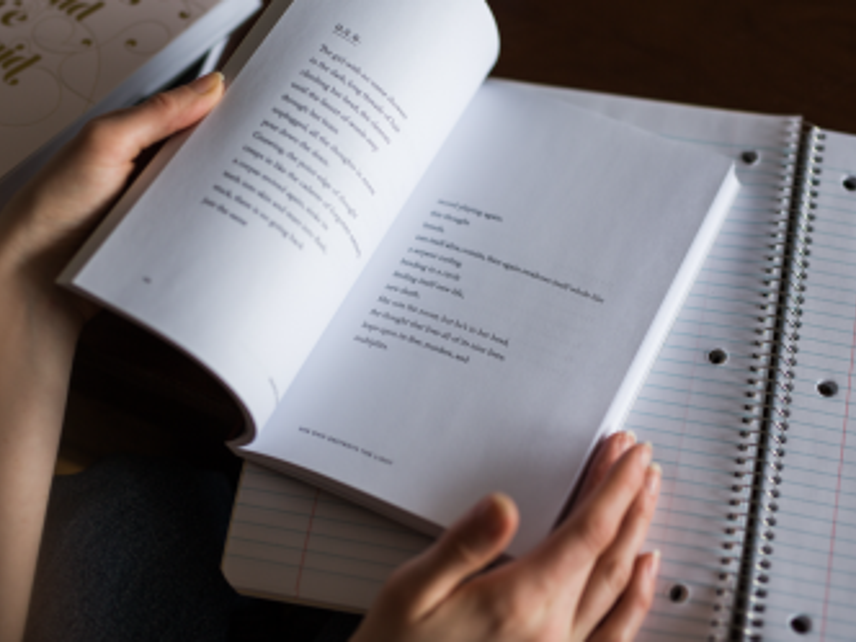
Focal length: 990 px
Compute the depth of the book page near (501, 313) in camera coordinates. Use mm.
Approx. 403mm
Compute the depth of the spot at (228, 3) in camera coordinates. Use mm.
Approx. 483mm
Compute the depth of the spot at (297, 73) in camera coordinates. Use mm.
Approx. 400mm
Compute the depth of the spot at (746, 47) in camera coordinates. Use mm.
Approx. 486mm
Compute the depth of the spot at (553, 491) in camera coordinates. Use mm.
Approx. 370mm
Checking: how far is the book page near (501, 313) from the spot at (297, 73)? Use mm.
Approx. 127mm
